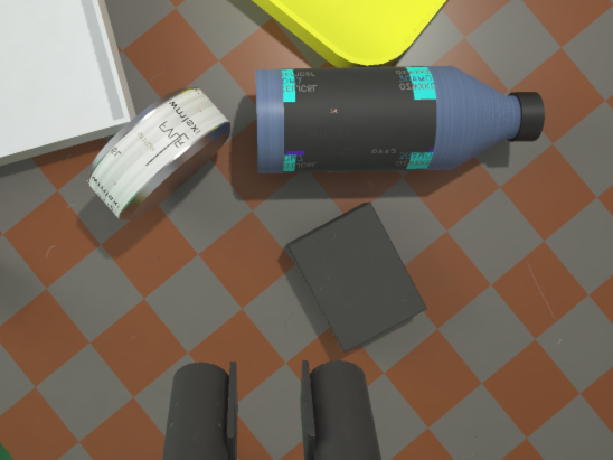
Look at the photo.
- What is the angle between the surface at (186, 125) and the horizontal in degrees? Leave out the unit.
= 31
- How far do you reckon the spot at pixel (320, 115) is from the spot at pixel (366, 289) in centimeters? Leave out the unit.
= 11.3
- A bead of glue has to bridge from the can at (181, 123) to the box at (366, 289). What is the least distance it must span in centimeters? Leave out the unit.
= 7.3
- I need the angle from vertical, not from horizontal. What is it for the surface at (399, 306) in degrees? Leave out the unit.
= 90
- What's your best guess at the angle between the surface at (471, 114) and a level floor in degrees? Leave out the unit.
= 28
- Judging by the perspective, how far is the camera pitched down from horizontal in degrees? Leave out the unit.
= 85
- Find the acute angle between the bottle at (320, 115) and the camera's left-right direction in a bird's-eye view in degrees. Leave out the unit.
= 1
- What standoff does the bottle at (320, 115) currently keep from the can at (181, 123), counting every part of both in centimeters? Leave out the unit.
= 1.5
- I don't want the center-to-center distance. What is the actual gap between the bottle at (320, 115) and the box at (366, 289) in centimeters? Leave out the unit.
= 1.9
